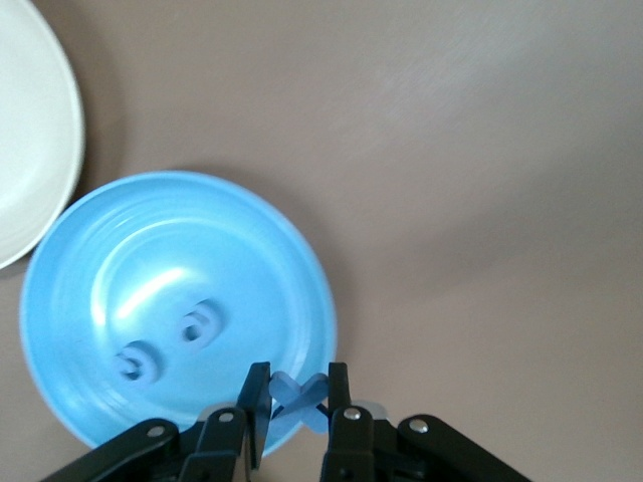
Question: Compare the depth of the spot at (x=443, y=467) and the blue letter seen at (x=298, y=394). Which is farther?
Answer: The blue letter seen at (x=298, y=394), by depth.

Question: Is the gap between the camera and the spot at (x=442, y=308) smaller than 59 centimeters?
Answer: yes

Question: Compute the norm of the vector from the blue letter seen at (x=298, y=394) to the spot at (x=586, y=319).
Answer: 21.9 centimeters or so.

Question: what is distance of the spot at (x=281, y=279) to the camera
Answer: That's 25.4 centimeters.

